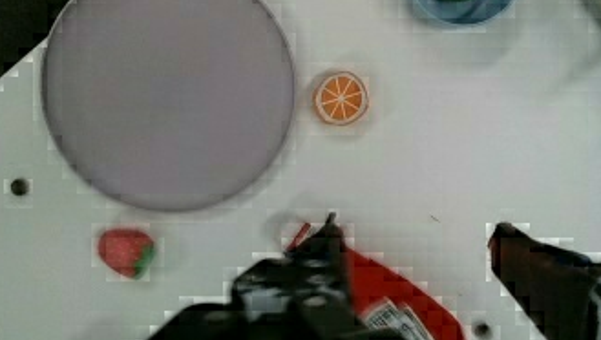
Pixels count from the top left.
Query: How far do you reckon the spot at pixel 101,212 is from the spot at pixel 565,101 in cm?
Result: 49.6 cm.
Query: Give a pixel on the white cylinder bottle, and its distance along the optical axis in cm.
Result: Not in view.
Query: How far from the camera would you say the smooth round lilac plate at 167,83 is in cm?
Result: 56.8 cm.
